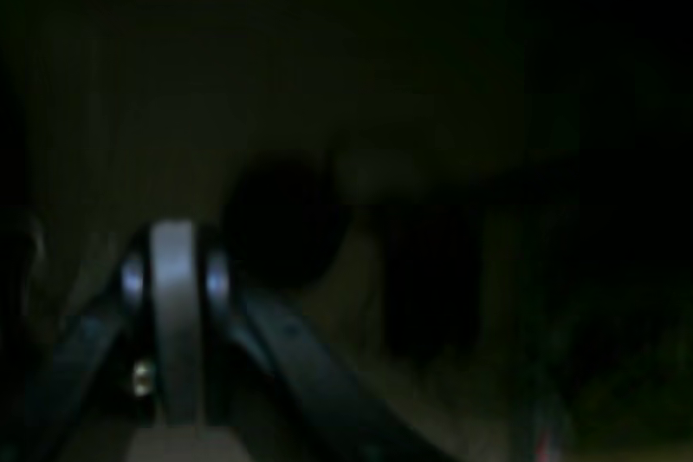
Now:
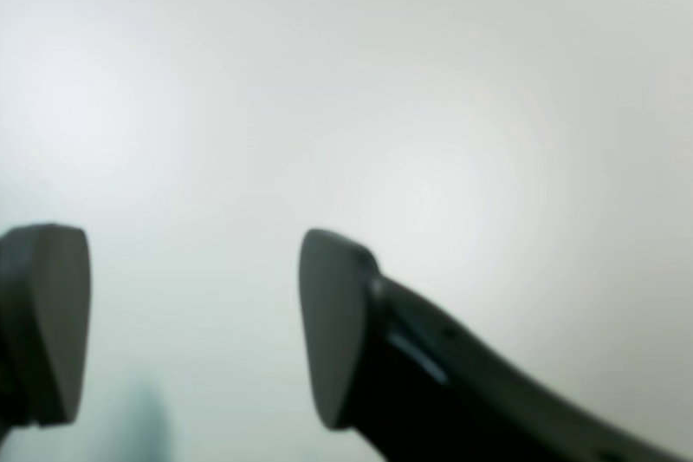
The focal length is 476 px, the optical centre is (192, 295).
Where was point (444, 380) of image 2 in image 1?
on the gripper
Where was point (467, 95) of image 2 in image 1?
out of view
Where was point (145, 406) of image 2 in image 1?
out of view
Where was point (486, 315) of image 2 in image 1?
out of view
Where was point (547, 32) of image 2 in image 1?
out of view
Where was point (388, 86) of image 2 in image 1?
out of view
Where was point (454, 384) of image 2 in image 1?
on the gripper
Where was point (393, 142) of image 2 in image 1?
out of view
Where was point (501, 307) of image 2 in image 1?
out of view
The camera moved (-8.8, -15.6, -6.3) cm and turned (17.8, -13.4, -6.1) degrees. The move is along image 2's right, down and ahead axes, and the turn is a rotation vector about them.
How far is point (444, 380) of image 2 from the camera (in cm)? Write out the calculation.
Match in image 1: it moves with the camera, so can't triangulate
Estimated depth ≈ 6.6 cm
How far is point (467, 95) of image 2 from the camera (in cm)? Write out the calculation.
Match in image 1: out of view, so can't triangulate
Estimated depth ≈ 20.3 cm
